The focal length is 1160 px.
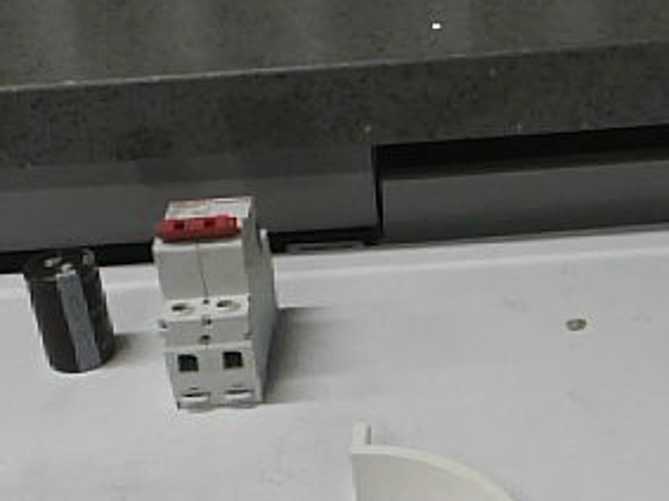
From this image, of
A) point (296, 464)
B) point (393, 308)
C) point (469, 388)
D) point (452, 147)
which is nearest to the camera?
point (296, 464)

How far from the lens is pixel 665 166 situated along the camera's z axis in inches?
21.75

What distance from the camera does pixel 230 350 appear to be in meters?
0.452

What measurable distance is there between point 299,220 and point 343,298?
0.061m

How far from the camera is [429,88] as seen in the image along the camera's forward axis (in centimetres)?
52.8

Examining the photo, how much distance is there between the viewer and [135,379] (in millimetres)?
491

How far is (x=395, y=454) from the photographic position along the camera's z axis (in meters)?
0.389

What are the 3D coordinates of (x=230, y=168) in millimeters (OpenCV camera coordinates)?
(-50, -39, 566)

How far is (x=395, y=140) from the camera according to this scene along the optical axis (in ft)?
1.770

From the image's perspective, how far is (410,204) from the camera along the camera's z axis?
570mm

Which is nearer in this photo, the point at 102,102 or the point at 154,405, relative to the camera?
the point at 154,405

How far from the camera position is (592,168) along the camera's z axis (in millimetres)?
556

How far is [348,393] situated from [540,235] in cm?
15.8

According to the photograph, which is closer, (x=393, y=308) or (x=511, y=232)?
(x=393, y=308)

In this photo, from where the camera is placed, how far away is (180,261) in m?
0.449

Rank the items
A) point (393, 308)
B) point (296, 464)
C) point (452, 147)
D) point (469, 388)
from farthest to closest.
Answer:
point (452, 147) → point (393, 308) → point (469, 388) → point (296, 464)

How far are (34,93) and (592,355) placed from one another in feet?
0.909

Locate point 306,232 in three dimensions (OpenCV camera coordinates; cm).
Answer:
(-1.4, -0.9, 58.2)

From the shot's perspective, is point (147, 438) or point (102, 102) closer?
point (147, 438)

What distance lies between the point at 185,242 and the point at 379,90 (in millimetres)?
133

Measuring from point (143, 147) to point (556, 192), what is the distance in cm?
19.8

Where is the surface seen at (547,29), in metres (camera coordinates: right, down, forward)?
(0.099, -0.102, 0.546)

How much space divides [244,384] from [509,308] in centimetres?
12.7
